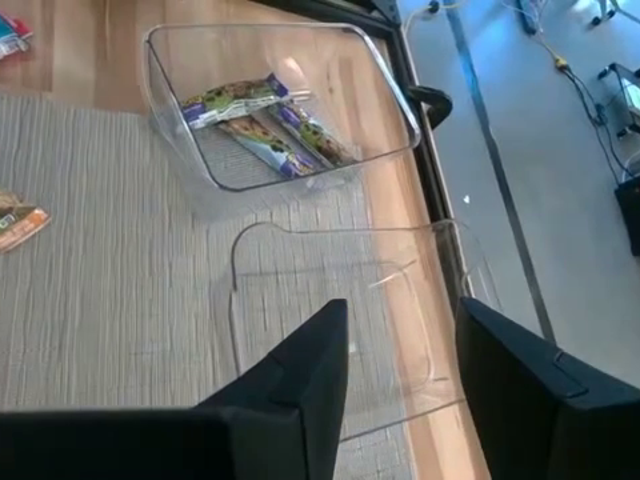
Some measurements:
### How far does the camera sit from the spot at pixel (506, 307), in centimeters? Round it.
180 centimeters or so.

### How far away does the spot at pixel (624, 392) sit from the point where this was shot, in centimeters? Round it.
The camera is 6 centimeters from the spot at pixel (624, 392).

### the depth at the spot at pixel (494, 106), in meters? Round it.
I'd say 2.27 meters.

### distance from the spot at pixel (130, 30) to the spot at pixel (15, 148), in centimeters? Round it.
I get 17 centimeters.

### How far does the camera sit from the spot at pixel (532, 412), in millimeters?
It's 62 millimeters away.

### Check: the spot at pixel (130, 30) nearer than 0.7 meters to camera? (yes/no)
Yes

